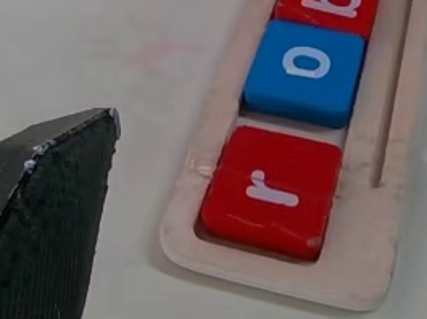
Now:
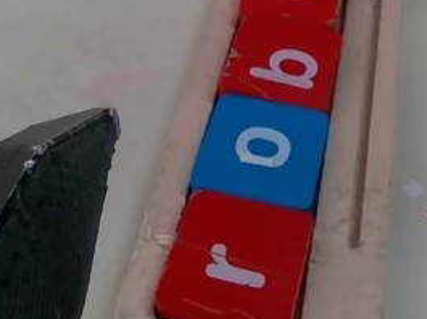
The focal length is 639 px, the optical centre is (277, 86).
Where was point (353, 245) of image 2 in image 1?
[374, 185]
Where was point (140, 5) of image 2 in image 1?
out of view
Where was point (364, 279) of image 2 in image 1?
[382, 213]
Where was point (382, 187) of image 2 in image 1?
[403, 136]
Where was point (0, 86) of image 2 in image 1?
[64, 37]
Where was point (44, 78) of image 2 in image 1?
[103, 32]
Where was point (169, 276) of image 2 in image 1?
[209, 201]
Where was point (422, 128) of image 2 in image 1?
out of view
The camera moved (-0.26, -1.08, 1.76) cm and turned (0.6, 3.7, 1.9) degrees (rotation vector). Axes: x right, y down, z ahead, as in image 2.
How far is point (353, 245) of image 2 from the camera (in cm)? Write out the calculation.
Match in image 1: (374, 185)
Lens distortion: small
With the camera's turn undone = (374, 185) rotated by (-0.6, -3.7, -1.9) degrees = (336, 188)
Disparity in y = 188 - 245 = -57 px
Pixels from centre = 188 - 86 = 102 px
Depth = (focal length * move down - pixels from centre * move ahead) / disparity = (639 * (-1.08) - 102 * 1.76) / (-57) = (-690.12 - 179.52) / (-57) = -869.64 / (-57) = 15.3 cm
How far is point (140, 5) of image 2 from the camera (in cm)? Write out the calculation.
Match in image 1: out of view, so can't triangulate
Depth ≈ 20.2 cm
